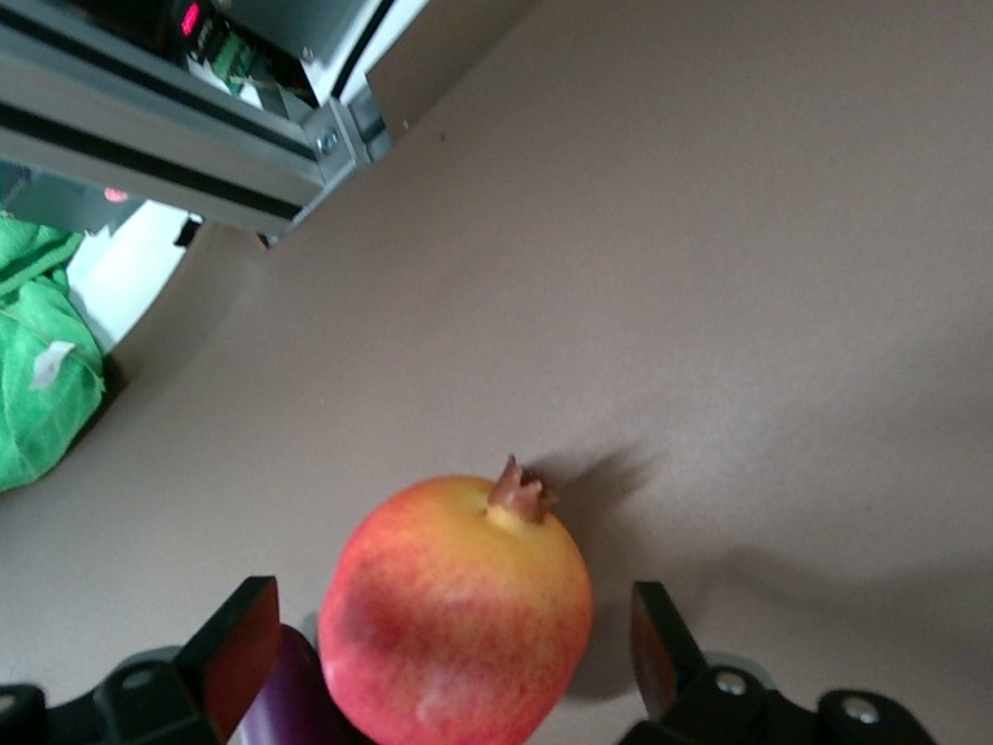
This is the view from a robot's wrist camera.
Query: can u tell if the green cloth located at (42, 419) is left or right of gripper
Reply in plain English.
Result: Pretty sure it's left.
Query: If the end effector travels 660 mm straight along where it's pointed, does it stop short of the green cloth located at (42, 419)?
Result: no
